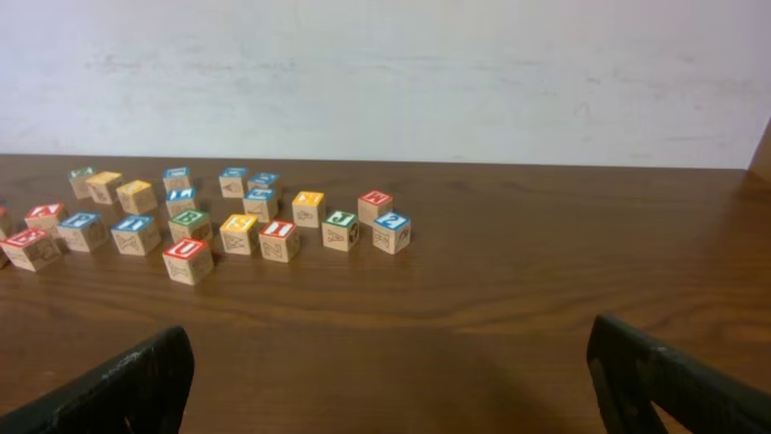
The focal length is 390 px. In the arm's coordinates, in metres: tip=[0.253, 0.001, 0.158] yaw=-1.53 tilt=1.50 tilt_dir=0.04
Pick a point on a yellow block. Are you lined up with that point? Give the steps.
Yellow block: at (239, 222)
Going straight down, the gripper lands: below the image
Offset right in the image ≈ -0.149 m
Offset up in the image ≈ 0.285 m
Image right, in the arm's axes = (cos(yaw), sin(yaw)) = (cos(-1.53), sin(-1.53)) = (0.041, -0.999)
Image up, in the arm's axes = (-sin(yaw), cos(yaw)) = (0.999, 0.041)
Move = offset right * image right + offset up * image up = -0.149 * (0.041, -0.999) + 0.285 * (0.999, 0.041) = (0.279, 0.161) m
Goal = tip + move = (0.253, 0.001) + (0.279, 0.161) = (0.532, 0.162) m
Distance to move = sqrt(0.279^2 + 0.161^2) = 0.322 m
Lined up (within 0.02 m)? 0.322 >= 0.02, so no
